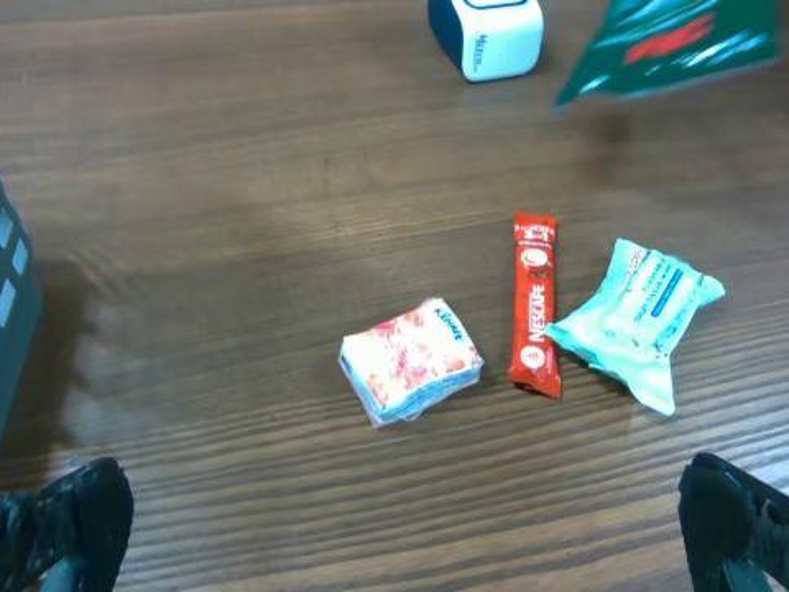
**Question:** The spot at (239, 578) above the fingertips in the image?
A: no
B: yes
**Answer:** A

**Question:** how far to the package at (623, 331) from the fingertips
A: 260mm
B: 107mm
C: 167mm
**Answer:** A

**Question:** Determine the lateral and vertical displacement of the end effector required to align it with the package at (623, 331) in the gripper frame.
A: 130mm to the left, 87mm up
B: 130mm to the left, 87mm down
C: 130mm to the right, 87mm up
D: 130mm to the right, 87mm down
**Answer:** D

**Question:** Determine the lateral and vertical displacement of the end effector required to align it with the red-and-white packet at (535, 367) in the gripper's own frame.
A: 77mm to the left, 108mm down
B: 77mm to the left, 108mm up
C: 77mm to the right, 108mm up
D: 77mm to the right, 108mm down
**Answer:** D

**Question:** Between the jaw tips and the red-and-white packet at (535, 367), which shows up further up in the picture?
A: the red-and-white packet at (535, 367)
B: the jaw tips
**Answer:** A

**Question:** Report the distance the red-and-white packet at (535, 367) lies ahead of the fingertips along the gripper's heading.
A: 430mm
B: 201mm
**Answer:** B

